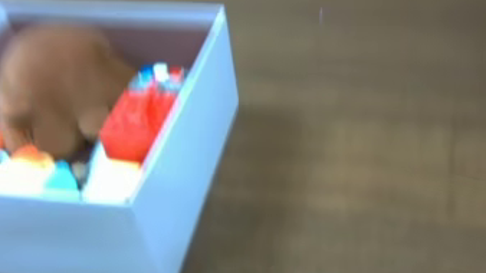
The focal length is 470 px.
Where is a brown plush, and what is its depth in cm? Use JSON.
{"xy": [63, 72], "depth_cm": 31.9}
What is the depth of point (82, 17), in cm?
37.1
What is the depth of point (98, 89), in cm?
32.8
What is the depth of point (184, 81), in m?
0.326
